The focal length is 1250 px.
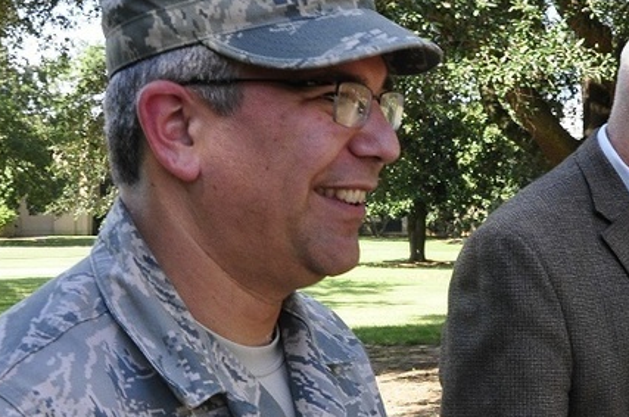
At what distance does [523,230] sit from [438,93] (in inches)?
307

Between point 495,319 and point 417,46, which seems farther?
point 495,319

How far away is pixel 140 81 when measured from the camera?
1638 millimetres

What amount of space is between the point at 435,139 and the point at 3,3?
4992 mm

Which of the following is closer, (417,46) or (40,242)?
(417,46)

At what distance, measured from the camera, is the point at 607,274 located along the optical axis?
100 inches

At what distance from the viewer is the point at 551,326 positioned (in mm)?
2444

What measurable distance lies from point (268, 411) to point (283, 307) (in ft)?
0.78

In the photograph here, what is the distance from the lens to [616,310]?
2514 mm

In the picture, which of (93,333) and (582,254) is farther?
(582,254)

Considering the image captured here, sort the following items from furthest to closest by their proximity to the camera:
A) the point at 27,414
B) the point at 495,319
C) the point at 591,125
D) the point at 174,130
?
the point at 591,125 → the point at 495,319 → the point at 174,130 → the point at 27,414

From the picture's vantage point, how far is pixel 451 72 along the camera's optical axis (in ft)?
31.5

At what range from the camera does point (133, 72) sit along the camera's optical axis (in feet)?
5.43

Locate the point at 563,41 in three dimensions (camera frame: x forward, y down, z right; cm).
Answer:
(933, -125, 187)

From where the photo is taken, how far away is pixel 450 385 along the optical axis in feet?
8.45

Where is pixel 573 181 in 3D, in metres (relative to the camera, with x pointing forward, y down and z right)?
(2.72, -0.06, 0.57)

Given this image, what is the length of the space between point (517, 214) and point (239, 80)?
1.18m

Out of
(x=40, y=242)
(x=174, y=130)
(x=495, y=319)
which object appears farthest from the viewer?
(x=40, y=242)

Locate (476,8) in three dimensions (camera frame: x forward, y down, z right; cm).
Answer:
(928, -148, 120)

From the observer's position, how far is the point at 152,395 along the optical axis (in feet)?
4.86

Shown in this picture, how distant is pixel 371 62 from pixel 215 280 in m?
0.36

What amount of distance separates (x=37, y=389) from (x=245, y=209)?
0.37 meters

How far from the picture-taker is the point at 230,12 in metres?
1.60
